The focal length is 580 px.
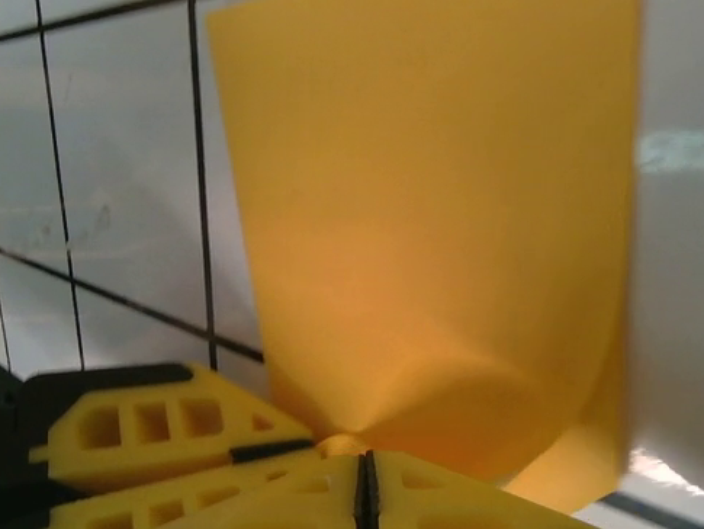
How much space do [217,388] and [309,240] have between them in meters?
0.046

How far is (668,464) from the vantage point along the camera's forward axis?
9.6 cm

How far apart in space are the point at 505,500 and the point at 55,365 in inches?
10.31

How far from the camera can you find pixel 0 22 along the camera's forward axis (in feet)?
0.798

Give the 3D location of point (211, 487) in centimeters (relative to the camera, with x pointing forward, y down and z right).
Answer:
(13.0, 5.1, -3.2)

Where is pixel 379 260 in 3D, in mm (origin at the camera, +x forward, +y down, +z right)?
(130, -1, 6)

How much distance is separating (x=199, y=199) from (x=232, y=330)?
0.040 m

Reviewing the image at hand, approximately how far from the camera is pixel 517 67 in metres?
0.100

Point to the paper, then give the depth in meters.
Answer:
(428, 207), 0.118 meters

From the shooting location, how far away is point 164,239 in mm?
188

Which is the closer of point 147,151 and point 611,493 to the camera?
point 611,493

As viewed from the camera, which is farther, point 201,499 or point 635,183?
point 201,499

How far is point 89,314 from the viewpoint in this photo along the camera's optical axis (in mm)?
240

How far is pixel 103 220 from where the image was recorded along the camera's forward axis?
215mm

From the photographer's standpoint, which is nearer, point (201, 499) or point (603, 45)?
point (603, 45)

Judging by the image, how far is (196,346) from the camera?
188 millimetres

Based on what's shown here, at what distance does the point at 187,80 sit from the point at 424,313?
9.8cm

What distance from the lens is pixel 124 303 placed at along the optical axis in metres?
0.217
